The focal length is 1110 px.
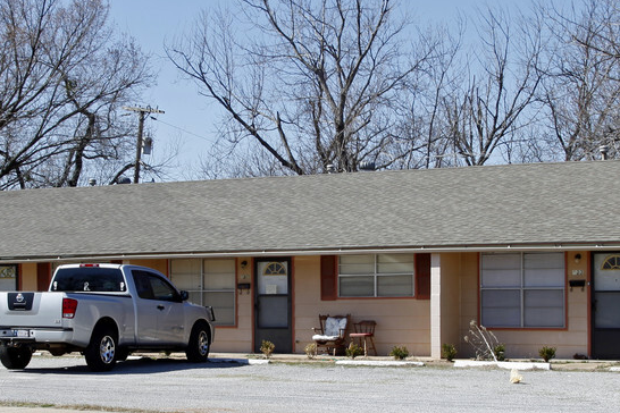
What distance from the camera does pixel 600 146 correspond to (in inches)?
1536

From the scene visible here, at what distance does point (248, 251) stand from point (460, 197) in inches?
218

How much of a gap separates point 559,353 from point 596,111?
2178cm

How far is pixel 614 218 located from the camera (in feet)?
77.7

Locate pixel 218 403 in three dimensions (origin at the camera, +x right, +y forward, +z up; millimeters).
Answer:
(-1246, 15005, -2688)

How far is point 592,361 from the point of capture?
23053 millimetres

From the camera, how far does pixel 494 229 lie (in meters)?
24.1

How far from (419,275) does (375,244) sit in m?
1.28

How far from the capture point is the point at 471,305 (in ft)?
81.0

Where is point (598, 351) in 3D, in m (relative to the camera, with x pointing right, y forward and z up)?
(6.10, 23.35, -3.06)

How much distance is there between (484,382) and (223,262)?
958 cm

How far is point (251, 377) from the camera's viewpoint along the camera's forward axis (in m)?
19.6

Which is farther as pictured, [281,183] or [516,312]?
[281,183]

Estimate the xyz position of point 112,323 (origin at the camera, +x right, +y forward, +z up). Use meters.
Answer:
(-3.70, 20.72, -2.21)

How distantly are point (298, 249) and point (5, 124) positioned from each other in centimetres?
2693

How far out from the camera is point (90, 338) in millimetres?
19956

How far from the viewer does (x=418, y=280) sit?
24719mm

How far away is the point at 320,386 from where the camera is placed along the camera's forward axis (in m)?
17.9

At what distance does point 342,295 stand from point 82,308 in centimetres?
750
